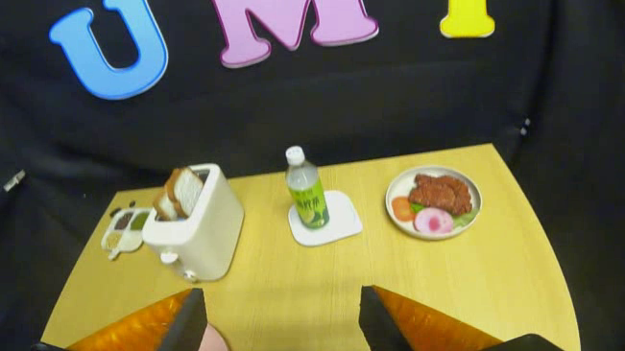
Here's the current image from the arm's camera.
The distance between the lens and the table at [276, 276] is 0.572 m.
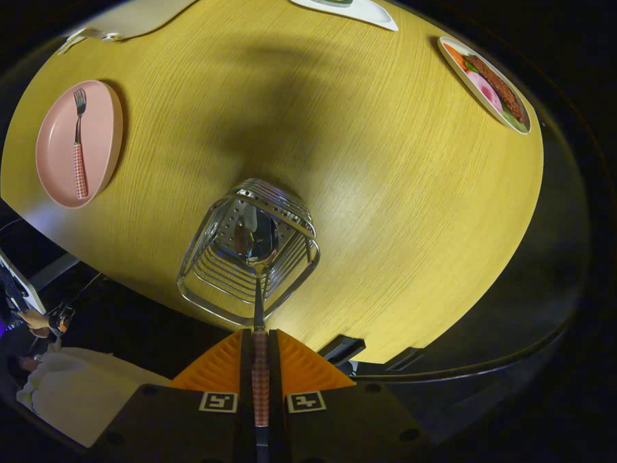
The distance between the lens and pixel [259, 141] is 0.198 m.
